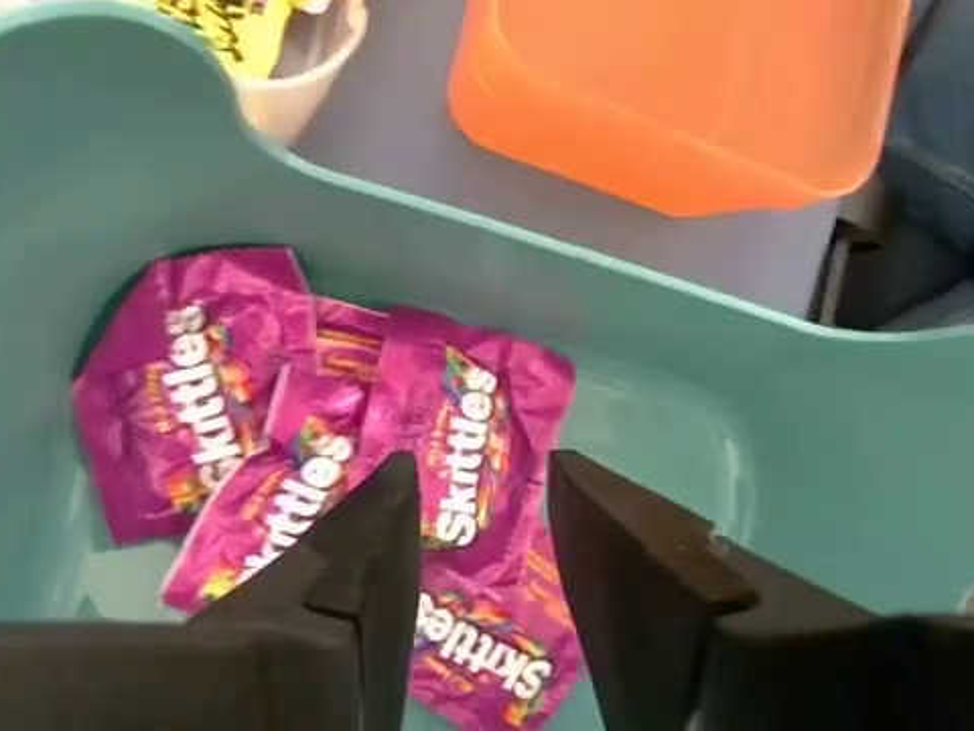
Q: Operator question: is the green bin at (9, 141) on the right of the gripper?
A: no
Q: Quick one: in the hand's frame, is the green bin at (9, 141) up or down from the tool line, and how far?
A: up: 5.4 centimetres
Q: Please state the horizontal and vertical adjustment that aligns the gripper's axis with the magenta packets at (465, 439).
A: right: 0.5 centimetres, down: 4.2 centimetres
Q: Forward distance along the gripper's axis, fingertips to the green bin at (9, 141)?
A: approx. 2.0 centimetres
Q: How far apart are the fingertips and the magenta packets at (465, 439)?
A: approx. 11.2 centimetres
